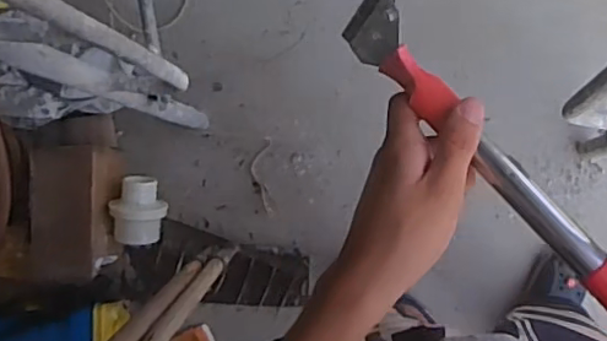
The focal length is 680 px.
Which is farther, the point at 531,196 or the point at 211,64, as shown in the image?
the point at 211,64

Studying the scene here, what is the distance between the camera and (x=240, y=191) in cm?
162.1

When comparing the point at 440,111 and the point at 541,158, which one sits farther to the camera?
the point at 541,158

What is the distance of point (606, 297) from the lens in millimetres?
383

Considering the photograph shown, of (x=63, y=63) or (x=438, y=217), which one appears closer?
(x=438, y=217)

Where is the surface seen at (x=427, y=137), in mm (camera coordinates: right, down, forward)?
(76, -20, 416)

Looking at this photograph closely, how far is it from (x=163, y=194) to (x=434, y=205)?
1.315m

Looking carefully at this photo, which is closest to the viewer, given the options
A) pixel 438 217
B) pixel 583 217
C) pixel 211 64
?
pixel 438 217

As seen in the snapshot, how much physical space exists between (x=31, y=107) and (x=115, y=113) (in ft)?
0.588

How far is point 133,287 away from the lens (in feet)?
5.482

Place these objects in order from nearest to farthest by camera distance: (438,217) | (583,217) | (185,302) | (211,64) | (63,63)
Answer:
1. (438,217)
2. (63,63)
3. (185,302)
4. (583,217)
5. (211,64)

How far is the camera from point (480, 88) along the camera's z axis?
4.825 ft

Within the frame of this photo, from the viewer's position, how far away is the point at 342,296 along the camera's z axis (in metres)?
0.387

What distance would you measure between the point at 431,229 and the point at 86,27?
1.679 ft

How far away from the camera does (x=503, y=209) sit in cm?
149.5

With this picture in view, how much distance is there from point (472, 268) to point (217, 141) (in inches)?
25.73

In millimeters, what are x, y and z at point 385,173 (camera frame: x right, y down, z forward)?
(49, 2, 400)

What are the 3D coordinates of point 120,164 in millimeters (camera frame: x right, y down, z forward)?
(-426, -14, 1656)

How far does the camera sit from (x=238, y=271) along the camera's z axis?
5.197ft

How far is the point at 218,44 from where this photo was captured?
163.8 centimetres

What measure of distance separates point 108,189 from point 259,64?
44.8 cm

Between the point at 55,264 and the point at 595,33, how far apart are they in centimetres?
128.4

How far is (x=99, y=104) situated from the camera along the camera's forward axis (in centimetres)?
161.4
